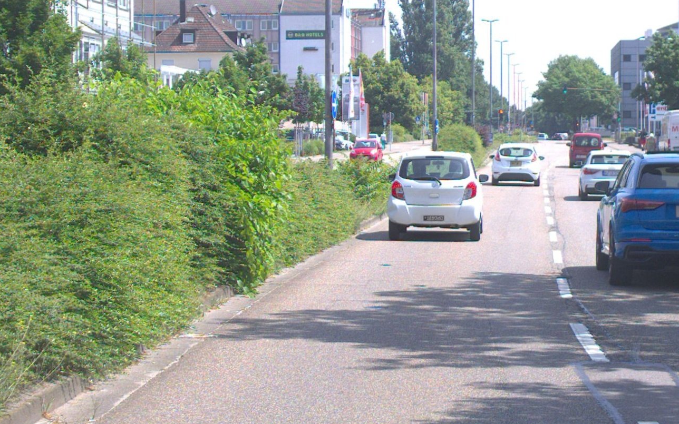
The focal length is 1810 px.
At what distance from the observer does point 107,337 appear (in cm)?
1153

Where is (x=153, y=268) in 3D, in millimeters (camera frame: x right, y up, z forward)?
(-1256, -378, 12285)

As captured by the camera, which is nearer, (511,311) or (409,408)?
(409,408)

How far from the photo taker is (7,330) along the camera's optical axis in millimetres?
9774

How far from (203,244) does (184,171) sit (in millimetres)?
715

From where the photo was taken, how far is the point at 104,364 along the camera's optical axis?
451 inches

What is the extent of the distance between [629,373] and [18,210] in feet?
15.3

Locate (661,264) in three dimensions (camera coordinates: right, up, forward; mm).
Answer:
(3582, -577, 20002)

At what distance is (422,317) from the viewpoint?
1752 cm

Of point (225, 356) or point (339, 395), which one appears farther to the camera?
point (225, 356)

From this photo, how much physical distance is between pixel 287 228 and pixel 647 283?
4.25 metres

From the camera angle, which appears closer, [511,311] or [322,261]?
[511,311]

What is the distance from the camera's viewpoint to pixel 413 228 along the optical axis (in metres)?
30.4

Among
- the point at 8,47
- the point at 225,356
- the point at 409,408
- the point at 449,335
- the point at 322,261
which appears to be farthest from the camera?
the point at 8,47

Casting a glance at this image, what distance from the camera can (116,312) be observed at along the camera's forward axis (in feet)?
39.4

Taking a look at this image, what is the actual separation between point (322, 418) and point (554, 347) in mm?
4607

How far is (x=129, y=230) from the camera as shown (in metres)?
12.3

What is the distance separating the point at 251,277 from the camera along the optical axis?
1969 centimetres

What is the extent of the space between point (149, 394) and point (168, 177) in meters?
3.14

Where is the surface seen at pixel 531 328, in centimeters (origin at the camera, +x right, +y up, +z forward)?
(177, -107, 1662)

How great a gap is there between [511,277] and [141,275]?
11.6m

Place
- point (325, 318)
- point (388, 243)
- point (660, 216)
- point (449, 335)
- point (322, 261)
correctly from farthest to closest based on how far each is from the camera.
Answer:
point (388, 243) > point (322, 261) > point (660, 216) > point (325, 318) > point (449, 335)

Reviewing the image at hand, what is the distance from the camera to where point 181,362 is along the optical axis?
13.6 metres
